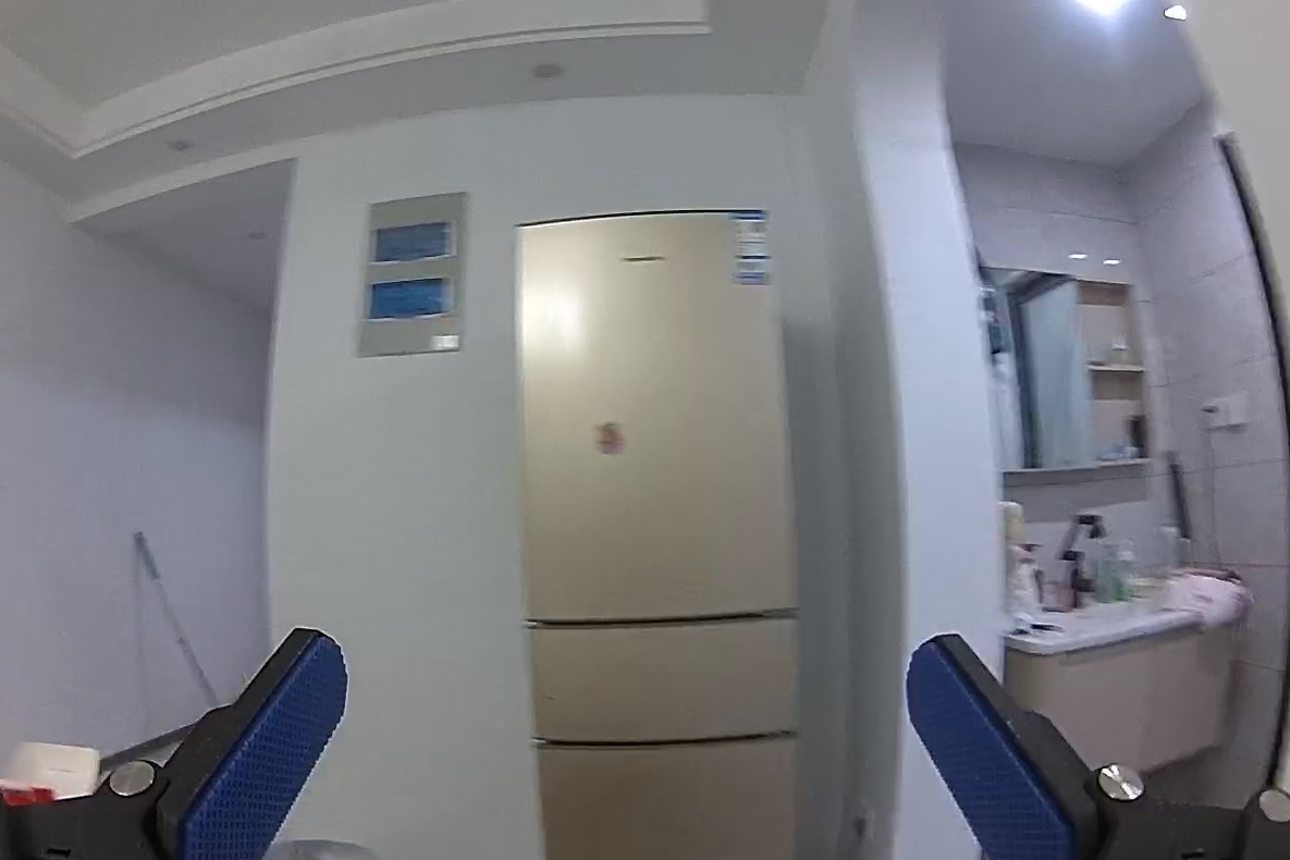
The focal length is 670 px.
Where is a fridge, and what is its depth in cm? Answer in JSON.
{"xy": [656, 488], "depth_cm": 126.9}
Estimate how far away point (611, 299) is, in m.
1.315
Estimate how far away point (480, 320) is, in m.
1.866
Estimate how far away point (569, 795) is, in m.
1.202
